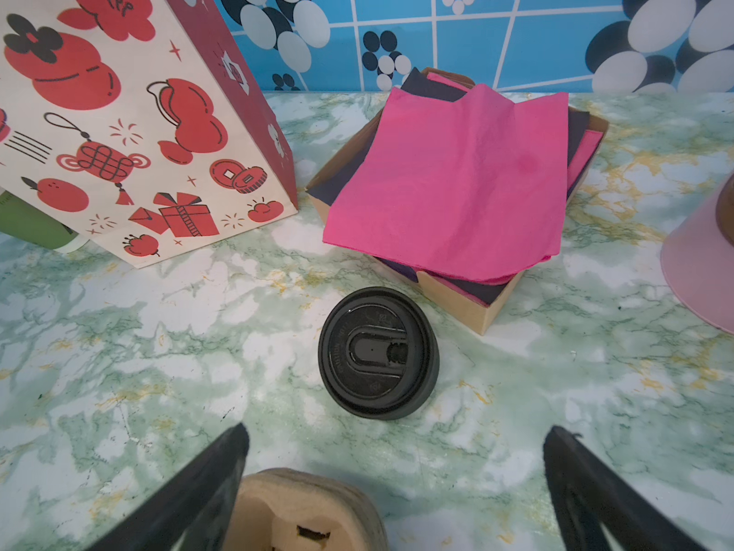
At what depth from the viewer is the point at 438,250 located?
0.242 metres

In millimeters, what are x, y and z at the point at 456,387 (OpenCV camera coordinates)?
(73, 84, 243)

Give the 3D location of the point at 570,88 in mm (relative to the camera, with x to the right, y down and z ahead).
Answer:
(268, -231, 375)

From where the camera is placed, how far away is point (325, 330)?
0.799 feet

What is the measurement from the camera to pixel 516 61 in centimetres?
37.6

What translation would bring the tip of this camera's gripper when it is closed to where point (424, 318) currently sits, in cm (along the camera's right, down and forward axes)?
(3.6, -1.8, 13.0)

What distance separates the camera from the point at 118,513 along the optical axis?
0.897ft

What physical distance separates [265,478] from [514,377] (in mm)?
184

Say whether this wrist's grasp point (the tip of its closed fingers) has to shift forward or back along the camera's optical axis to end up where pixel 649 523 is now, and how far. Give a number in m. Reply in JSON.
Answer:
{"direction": "back", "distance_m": 0.039}

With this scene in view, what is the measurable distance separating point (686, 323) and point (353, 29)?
489mm

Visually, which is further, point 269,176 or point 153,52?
point 269,176

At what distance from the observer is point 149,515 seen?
0.217 ft

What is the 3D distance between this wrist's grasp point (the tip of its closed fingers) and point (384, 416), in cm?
13.9

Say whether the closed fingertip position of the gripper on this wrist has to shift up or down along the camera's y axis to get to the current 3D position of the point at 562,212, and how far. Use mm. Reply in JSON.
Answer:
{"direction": "up", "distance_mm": 92}

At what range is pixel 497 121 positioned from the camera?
0.927 ft

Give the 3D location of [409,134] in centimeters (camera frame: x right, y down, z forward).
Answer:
(4.7, -13.9, 31.5)

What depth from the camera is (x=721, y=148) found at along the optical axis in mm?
271

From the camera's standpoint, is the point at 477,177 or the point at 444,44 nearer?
the point at 477,177

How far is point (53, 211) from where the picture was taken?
0.318m

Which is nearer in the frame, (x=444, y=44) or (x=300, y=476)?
(x=300, y=476)

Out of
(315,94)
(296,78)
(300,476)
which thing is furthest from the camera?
(296,78)

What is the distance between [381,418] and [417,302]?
0.099m

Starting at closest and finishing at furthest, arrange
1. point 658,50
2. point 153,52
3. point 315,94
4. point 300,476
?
point 300,476
point 153,52
point 658,50
point 315,94

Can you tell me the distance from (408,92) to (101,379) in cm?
42.8

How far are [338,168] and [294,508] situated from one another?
0.262 meters

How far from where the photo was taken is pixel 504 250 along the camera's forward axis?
9.00 inches

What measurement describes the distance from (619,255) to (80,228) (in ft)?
1.707
